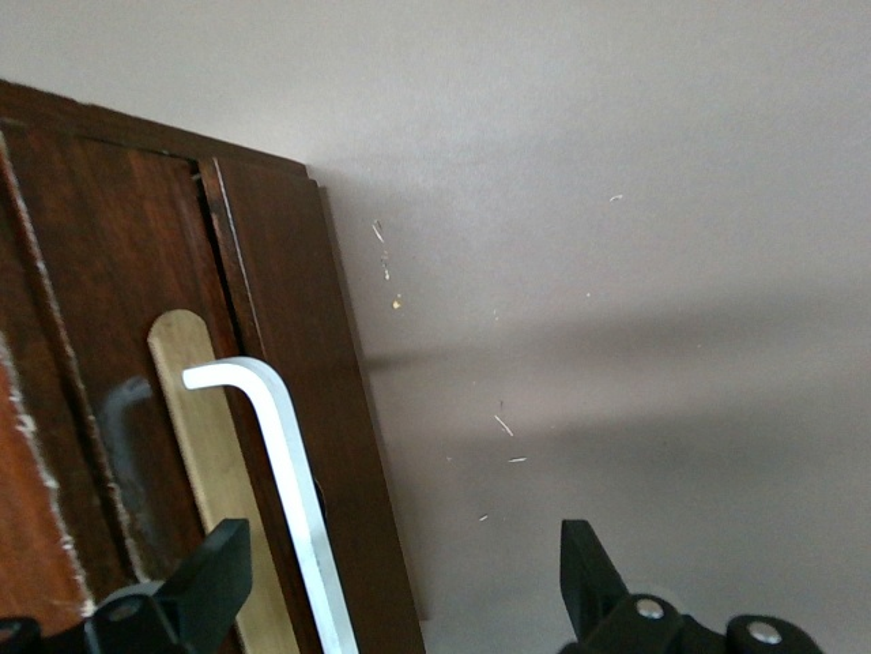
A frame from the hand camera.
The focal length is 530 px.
How much do the fingers need to go left or right to get in line with the white handle? Tell me briefly.
5.4 cm to the left, more or less.
The white handle relative to the end effector axis, up/down, as seen from the wrist camera? Tell me briefly.
The white handle is 4.7 cm up.
remaining TCP advance to the white handle? Tell me briefly.
Around 1.6 cm to go.
